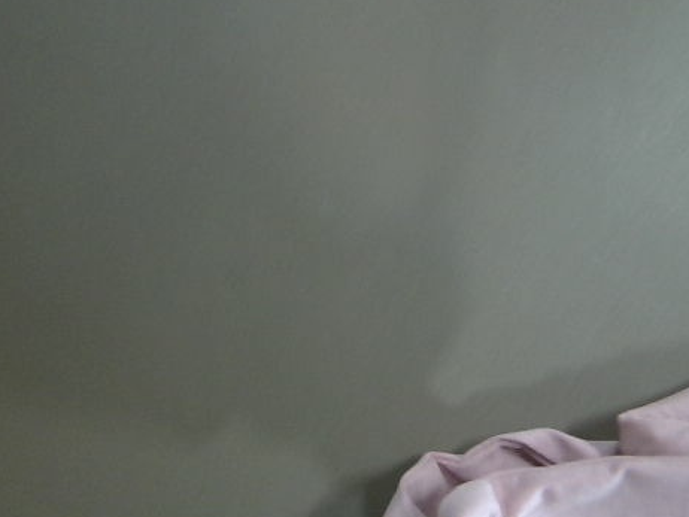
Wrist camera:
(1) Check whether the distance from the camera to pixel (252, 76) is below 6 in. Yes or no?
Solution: No.
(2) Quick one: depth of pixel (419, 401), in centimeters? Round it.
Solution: About 21 cm from the camera.
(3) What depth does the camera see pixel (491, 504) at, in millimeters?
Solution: That's 177 mm.
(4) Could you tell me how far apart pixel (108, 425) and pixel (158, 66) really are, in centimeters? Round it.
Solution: About 10 cm apart.
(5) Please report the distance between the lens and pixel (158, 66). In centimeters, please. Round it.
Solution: Roughly 20 cm from the viewpoint.
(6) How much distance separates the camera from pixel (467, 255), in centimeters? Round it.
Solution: It's 21 cm away.
